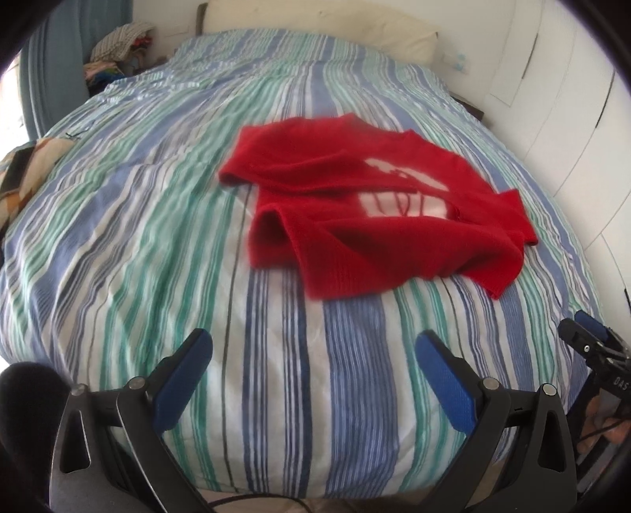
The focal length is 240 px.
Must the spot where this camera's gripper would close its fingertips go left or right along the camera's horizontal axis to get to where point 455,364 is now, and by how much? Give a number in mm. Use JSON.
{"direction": "right", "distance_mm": 55}

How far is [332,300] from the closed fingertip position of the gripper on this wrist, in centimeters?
6.6

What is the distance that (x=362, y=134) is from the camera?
1.238 ft

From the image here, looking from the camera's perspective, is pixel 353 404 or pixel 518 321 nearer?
pixel 353 404

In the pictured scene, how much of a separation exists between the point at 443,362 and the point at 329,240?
0.412ft

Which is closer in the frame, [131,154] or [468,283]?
[468,283]

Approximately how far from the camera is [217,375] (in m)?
0.143

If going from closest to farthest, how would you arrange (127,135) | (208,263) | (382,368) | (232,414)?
1. (232,414)
2. (382,368)
3. (208,263)
4. (127,135)

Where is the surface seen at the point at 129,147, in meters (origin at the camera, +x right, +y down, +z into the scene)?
(-0.320, -0.199, 0.302)

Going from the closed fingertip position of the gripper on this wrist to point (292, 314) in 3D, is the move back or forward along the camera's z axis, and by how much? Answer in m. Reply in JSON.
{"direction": "forward", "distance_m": 0.051}

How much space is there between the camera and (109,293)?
0.155 metres

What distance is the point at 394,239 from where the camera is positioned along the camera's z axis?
8.03 inches

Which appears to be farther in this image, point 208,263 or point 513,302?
point 513,302

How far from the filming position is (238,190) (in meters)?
0.255

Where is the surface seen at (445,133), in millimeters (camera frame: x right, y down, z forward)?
(334, -321, 485)

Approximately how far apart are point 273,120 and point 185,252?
30.7cm

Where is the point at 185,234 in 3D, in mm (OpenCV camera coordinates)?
(-120, -25, 209)

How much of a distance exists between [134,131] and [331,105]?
1.403ft

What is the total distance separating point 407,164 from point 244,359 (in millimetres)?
362

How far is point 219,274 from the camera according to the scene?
19.0 cm

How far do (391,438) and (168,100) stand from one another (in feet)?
2.461

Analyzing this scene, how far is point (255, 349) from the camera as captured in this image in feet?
0.524

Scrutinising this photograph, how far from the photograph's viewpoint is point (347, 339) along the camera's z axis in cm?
17.7

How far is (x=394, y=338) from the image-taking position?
18.3 cm

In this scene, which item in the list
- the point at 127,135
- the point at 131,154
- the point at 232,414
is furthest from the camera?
the point at 127,135

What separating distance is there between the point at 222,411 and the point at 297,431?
51mm

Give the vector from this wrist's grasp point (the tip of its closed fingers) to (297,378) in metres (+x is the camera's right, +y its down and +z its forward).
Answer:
(-0.010, 0.045, 0.022)
